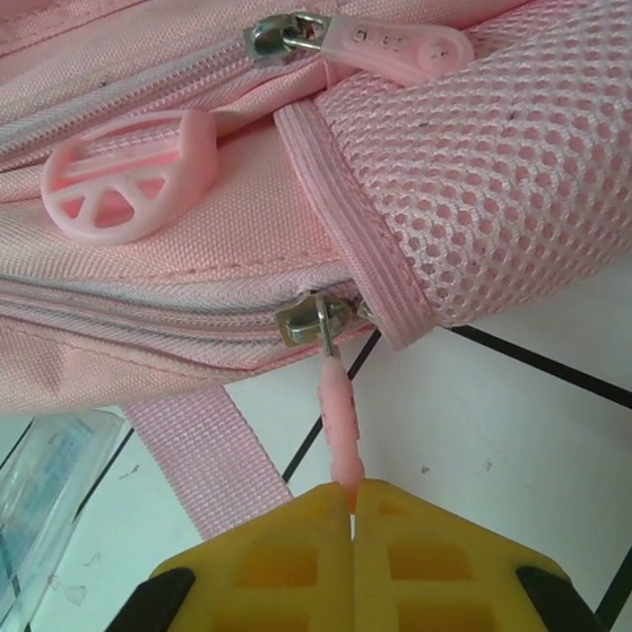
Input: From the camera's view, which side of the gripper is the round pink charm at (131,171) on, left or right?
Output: left
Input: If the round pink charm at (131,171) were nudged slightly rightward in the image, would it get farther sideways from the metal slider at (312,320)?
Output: no
